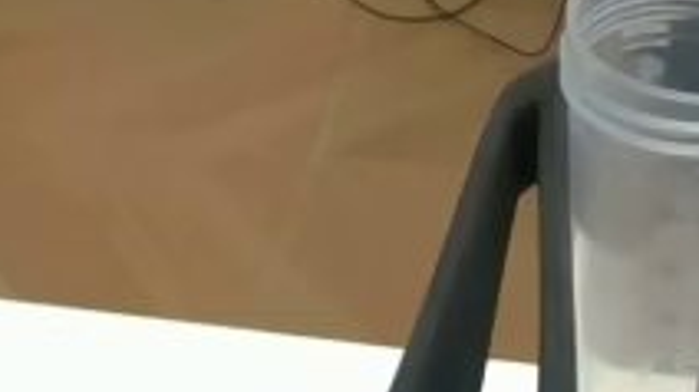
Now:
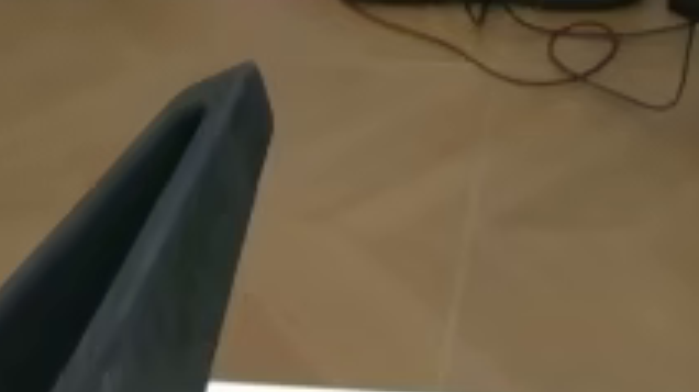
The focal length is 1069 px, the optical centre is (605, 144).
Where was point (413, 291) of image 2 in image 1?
[252, 214]
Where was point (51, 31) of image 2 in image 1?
out of view
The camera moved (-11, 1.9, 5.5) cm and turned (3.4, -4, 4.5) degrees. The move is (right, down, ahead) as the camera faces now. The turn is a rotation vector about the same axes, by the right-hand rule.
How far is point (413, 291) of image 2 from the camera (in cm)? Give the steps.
Match in image 1: (252, 214)
Lens distortion: small
Without the rotation = (252, 214) rotated by (-3.4, 4, -4.5) degrees = (340, 300)
Shift in x = 340 - 413 = -73 px
Pixels from centre = 340 - 605 = -265 px
Depth = (focal length * move right - pixels from centre * move ahead) / shift = (1069 * (-11) - (-265) * 5.5) / (-73) = (-11759 - (-1457.5)) / (-73) = -10301.5 / (-73) = 141.1 cm
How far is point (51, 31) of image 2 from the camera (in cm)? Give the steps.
Match in image 1: out of view, so can't triangulate
Depth by eye ≈ 187.2 cm
